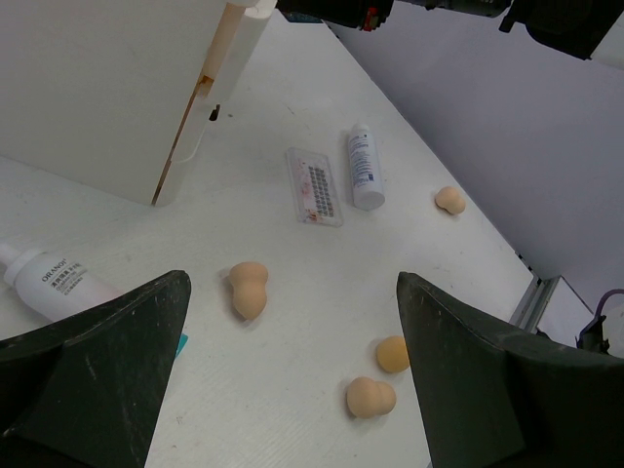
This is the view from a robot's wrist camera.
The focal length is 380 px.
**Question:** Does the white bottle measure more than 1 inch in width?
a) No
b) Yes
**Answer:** b

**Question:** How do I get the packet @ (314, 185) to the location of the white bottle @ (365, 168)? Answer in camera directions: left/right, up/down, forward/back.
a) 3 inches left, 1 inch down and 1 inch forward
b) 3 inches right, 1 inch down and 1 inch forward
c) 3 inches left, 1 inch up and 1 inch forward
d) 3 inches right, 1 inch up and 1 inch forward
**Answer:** d

